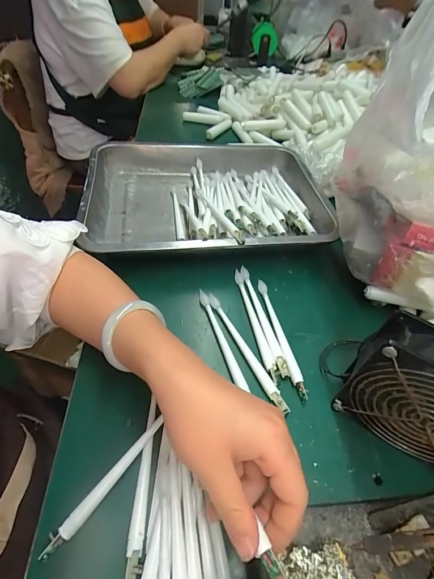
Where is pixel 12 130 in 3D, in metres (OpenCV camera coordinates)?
(-0.563, -0.440, 0.879)

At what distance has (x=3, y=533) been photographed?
29.5 centimetres

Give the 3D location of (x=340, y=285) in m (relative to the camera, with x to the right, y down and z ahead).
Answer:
(0.163, -0.006, 0.421)

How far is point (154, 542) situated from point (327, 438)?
6.64 inches

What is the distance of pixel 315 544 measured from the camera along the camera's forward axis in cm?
23.7

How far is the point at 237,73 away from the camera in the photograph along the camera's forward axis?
771mm

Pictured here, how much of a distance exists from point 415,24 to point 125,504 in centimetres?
39.8

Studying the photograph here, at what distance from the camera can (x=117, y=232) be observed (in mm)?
440

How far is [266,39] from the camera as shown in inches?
30.57

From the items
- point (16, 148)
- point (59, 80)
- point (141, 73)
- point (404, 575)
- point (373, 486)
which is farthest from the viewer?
point (16, 148)

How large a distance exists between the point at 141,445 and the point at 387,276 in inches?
11.84

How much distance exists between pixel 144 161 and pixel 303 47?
2.118 ft

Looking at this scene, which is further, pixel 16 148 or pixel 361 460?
pixel 16 148

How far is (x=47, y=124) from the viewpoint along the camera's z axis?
3.006 feet

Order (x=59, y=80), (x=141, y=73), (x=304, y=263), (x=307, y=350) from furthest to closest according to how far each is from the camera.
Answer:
(x=59, y=80), (x=141, y=73), (x=304, y=263), (x=307, y=350)

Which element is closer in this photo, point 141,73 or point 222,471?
point 222,471

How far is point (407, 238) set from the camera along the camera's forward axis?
0.315m

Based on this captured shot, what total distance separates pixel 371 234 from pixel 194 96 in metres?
0.592

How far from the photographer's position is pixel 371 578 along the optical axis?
22.5 cm

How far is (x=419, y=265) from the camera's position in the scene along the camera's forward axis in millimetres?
321

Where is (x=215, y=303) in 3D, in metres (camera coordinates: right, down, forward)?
(-0.002, 0.016, 0.378)

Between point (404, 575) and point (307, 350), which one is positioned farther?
point (307, 350)

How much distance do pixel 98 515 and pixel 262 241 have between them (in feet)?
1.045
